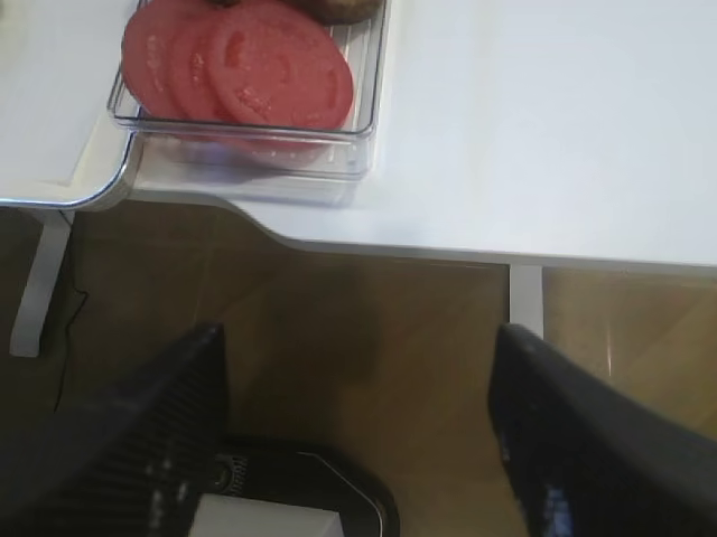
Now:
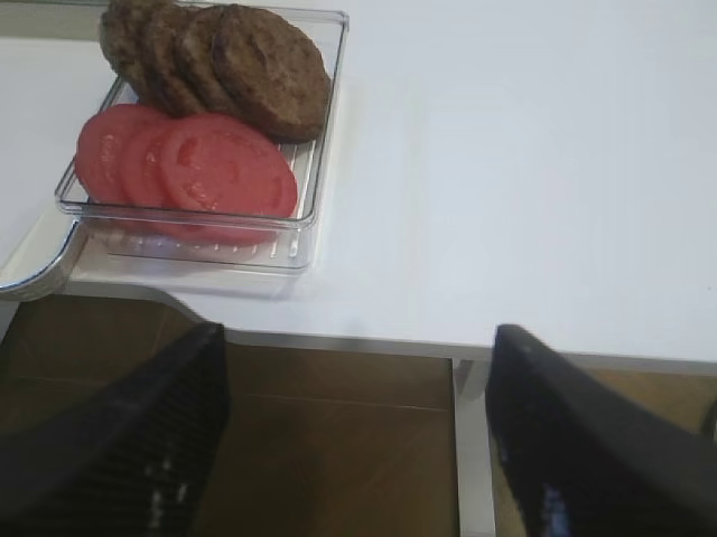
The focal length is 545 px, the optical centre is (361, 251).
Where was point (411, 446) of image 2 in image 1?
[467, 302]
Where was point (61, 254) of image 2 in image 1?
[122, 168]
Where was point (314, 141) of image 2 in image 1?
[369, 20]
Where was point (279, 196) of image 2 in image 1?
[334, 94]
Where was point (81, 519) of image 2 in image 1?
on the gripper
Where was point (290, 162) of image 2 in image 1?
[344, 49]
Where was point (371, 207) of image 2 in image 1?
[433, 100]
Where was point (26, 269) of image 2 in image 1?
[92, 177]
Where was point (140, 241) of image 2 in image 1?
[197, 146]
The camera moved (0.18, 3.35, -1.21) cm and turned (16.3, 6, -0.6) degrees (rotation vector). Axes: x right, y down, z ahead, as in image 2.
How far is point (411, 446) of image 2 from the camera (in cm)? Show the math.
In image 1: (467, 302)
Lens distortion: small
Without the rotation = (467, 302) rotated by (-16.3, -6, 0.6) degrees = (412, 466)
Shift in y = 466 − 446 = 20 px
Pixels from centre = 466 − 251 = 215 px
Depth = (focal length × move down − pixels from centre × move ahead) ÷ shift = (545 × 3.35 − 215 × (-1.21)) ÷ 20 = (1825.75 − (-260.15)) ÷ 20 = 2085.9 ÷ 20 = 104.3 cm
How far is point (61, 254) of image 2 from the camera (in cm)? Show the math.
In image 1: (122, 168)
Lens distortion: small
Without the rotation = (122, 168) rotated by (-16.3, -6, 0.6) degrees = (51, 321)
Shift in y = 321 − 254 = 67 px
Pixels from centre = 321 − 251 = 70 px
Depth = (focal length × move down − pixels from centre × move ahead) ÷ shift = (545 × 3.35 − 70 × (-1.21)) ÷ 67 = (1825.75 − (-84.7)) ÷ 67 = 1910.45 ÷ 67 = 28.5 cm
